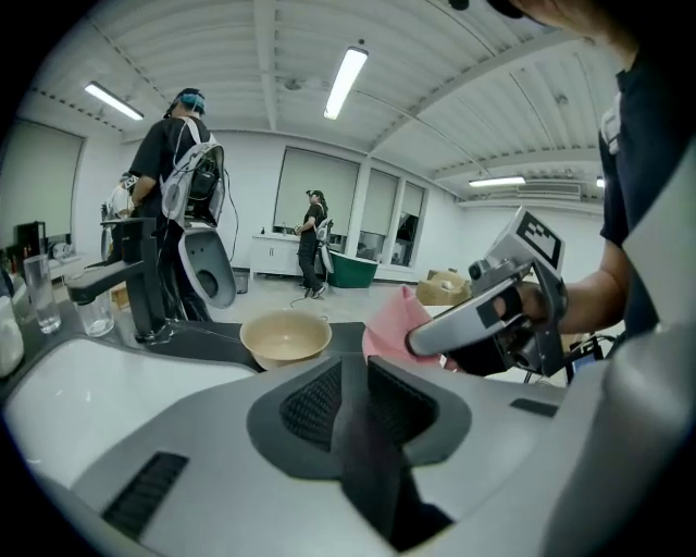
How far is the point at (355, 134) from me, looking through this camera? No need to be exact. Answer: 2.6 meters, roughly.
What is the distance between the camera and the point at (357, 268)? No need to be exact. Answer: 3.0 meters.
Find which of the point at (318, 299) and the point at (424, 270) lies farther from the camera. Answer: That's the point at (424, 270).
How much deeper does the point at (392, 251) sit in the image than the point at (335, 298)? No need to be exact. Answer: By about 1.4 meters.
